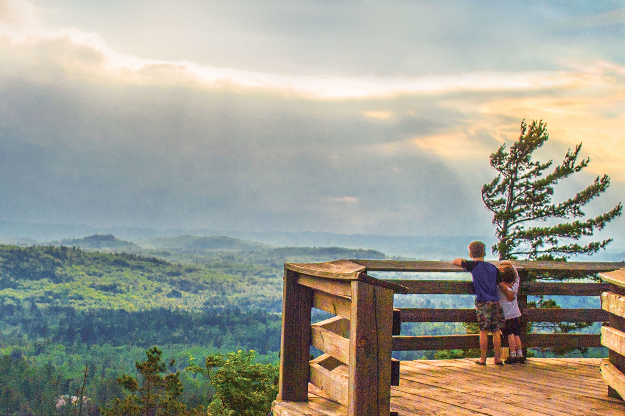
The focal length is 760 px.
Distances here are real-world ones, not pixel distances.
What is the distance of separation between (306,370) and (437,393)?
1.84 m

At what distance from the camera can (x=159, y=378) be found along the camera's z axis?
33.4 m

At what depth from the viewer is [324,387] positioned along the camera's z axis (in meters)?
8.94

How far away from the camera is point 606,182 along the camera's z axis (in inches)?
1590

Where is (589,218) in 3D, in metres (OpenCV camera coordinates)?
(13.87, 0.77, 42.37)

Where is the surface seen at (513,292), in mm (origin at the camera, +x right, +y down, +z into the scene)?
(3028, 1371, 12427)

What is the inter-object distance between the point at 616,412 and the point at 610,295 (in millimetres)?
1426

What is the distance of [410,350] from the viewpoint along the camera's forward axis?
11.5 m

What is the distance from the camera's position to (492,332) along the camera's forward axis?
12.5 metres

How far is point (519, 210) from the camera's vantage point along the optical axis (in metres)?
41.0

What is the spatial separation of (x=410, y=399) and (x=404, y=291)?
1.80m

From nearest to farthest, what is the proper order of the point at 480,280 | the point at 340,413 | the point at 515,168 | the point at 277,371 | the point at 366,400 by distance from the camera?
the point at 366,400, the point at 340,413, the point at 480,280, the point at 277,371, the point at 515,168

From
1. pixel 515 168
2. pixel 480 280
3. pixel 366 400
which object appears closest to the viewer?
pixel 366 400

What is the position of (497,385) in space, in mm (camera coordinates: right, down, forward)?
(2490, 2510, 10961)

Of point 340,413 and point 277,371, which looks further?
point 277,371

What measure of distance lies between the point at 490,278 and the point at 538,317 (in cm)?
114

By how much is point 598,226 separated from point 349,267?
36498mm

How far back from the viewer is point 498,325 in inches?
488

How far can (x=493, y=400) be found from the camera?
32.6 ft

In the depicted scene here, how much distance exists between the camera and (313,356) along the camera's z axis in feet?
39.2

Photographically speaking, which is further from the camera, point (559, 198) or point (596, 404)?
point (559, 198)

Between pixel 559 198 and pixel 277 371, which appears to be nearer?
pixel 277 371

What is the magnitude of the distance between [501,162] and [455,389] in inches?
1270
